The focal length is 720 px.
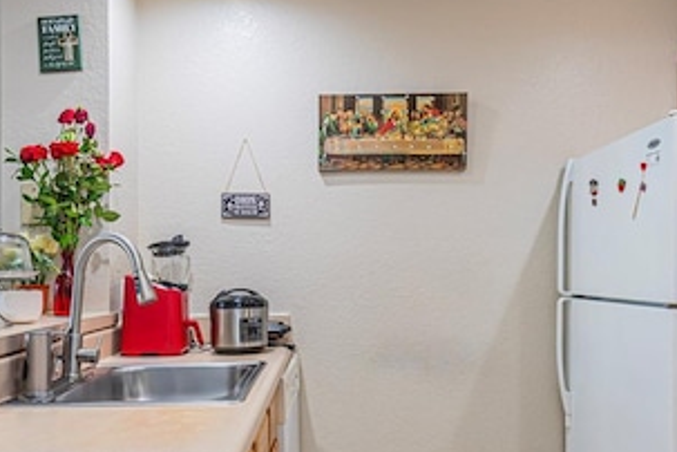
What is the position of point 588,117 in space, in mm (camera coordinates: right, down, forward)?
(1076, -457, 3082)

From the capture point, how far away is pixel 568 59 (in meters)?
3.11

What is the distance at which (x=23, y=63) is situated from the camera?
9.31 ft

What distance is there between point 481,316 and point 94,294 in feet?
5.12

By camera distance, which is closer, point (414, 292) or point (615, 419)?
point (615, 419)

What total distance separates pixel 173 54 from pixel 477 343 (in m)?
1.79

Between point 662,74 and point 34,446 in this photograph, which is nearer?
point 34,446

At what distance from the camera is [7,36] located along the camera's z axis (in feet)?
9.37

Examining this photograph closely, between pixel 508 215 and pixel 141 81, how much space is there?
1.66 meters

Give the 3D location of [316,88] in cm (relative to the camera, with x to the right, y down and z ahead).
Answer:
(-9, -58, 315)

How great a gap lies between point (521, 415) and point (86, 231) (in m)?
1.91

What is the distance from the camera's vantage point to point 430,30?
3157mm

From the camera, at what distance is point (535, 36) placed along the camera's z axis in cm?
313

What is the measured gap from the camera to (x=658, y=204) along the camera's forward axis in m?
2.14

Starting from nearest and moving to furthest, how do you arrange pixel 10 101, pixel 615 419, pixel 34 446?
pixel 34 446
pixel 615 419
pixel 10 101

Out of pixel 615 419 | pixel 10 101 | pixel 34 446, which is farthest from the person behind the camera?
pixel 10 101

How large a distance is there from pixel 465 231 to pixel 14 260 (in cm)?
185

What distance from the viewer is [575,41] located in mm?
3119

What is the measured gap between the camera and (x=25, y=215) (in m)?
2.77

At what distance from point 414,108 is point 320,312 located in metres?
0.96

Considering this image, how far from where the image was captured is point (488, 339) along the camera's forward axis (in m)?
3.02

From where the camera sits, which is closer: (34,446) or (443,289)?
(34,446)

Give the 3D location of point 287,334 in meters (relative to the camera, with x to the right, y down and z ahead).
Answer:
(-0.21, 0.45, 2.91)
